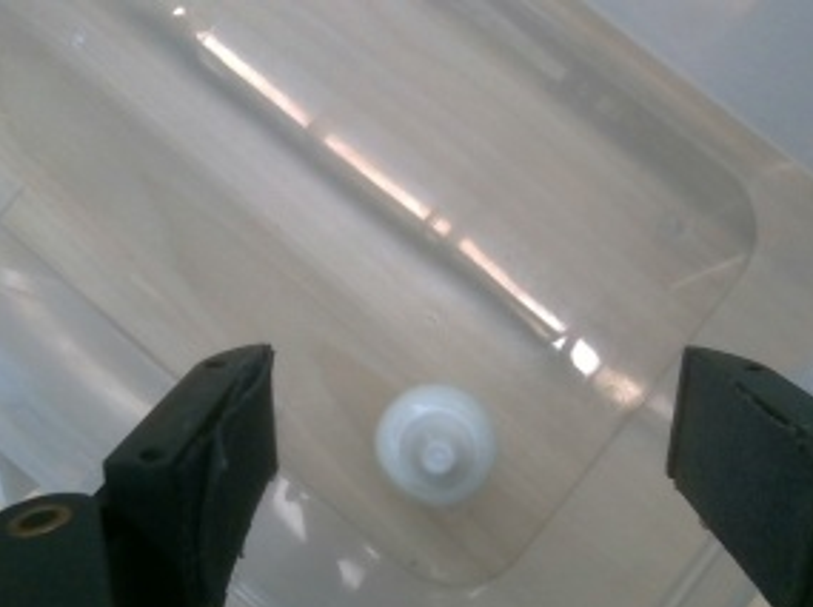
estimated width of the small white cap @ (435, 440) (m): 0.040
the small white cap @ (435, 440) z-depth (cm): 20.7
